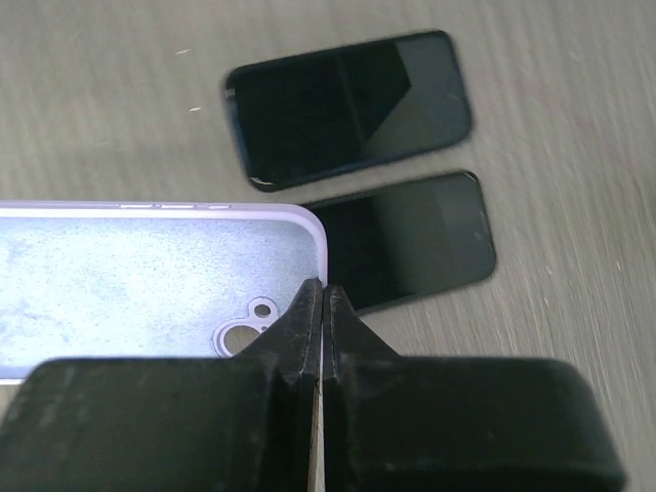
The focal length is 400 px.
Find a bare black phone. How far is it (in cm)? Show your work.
Pixel: (320, 115)
Endpoints: (234, 134), (461, 78)
Size in the image = √((461 - 234)² + (134 - 78)²) = 234 px
Physical size ≈ 14.9 cm
Distance from the camera = focal length × physical size / size in the image = 400 × 14.9 / 234 = 25.5 cm
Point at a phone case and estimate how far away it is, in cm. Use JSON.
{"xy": [104, 279], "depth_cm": 16.1}
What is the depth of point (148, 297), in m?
0.164
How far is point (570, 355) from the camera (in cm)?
28.5
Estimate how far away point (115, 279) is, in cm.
16.1
